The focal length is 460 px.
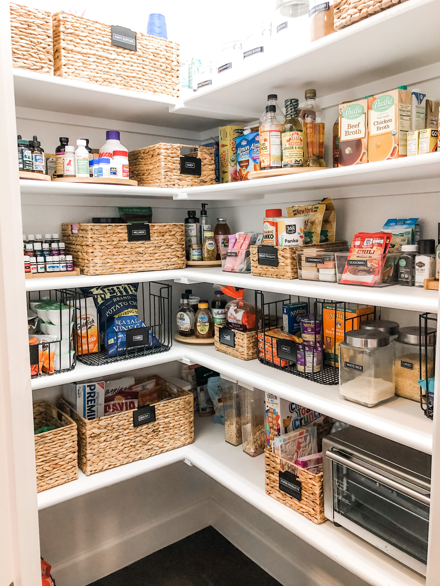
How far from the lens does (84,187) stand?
5.35 ft

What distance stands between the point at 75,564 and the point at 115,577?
0.21 m

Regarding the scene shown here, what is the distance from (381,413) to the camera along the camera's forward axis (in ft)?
4.11

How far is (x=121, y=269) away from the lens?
1.86 m

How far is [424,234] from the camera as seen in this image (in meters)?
1.45

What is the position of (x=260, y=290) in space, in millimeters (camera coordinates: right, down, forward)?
(157, -8, 1752)

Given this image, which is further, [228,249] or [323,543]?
[228,249]

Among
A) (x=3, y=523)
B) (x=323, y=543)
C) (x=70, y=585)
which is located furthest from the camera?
(x=70, y=585)

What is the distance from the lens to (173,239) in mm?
2006

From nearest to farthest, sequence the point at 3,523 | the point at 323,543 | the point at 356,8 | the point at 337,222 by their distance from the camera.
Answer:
the point at 3,523 → the point at 356,8 → the point at 323,543 → the point at 337,222

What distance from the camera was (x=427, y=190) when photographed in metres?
1.43

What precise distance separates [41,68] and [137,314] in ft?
3.28

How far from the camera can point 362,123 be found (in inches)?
50.3

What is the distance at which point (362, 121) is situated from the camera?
128 cm

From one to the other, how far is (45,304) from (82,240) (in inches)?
11.5

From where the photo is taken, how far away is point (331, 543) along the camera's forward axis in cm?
134

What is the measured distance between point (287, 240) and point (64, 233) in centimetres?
97

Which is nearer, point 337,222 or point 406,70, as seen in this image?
point 406,70

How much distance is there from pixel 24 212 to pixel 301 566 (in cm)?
194

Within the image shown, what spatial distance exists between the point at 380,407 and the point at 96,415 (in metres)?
1.19

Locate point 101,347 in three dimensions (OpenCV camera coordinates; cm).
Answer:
(-52, 24, 199)

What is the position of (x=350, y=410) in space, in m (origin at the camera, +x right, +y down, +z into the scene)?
(0.37, 0.33, 1.29)
